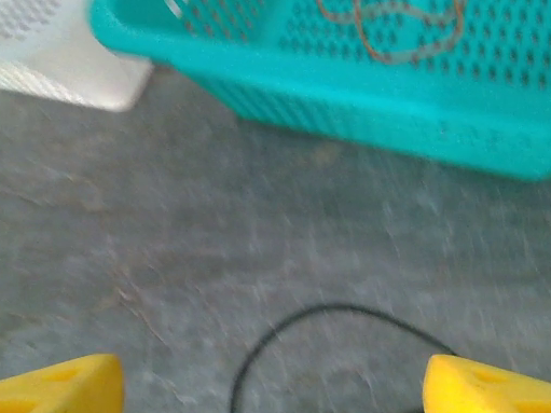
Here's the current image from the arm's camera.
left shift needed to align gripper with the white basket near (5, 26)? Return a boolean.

True

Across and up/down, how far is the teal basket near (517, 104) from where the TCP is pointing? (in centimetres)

right 7.5, up 4.7

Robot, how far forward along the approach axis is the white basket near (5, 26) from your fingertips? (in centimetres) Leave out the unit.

33.1

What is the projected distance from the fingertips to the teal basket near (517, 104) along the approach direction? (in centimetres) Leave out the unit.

6.4

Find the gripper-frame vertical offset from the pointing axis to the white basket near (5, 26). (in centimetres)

up 6.2

